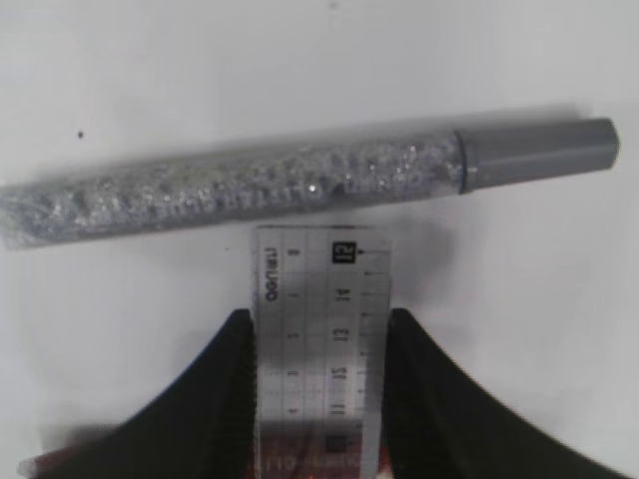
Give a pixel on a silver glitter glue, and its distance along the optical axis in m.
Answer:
(251, 189), 0.098 m

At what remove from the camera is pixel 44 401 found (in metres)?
0.127

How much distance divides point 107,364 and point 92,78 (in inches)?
2.75

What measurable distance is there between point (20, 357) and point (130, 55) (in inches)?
3.13

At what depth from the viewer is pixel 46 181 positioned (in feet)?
0.332

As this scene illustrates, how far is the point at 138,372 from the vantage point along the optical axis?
12.6cm

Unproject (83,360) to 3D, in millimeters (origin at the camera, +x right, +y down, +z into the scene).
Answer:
(-60, 35, 123)

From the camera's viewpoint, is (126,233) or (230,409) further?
(126,233)

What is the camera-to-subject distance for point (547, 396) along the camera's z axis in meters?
0.137

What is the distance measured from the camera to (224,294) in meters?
0.119

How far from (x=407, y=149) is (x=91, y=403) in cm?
10.3

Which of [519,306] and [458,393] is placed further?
[519,306]

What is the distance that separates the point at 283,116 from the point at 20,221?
0.188 ft

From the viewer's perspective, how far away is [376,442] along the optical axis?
0.120 metres

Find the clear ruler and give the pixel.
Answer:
(319, 289)

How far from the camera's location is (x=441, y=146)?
10.0 centimetres

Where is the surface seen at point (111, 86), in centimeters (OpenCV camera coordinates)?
(-4.3, -2.8, 10.1)

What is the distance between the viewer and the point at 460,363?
0.131m

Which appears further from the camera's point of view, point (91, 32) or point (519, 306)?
point (519, 306)
